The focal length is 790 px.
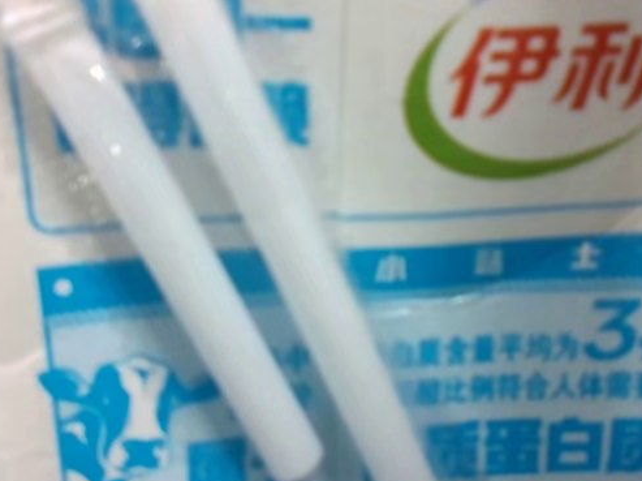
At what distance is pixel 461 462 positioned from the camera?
3.18 inches

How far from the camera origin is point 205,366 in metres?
0.077

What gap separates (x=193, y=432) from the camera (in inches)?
3.07

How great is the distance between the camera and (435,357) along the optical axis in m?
0.078

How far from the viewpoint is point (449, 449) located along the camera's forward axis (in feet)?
0.264

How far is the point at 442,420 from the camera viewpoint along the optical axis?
80mm
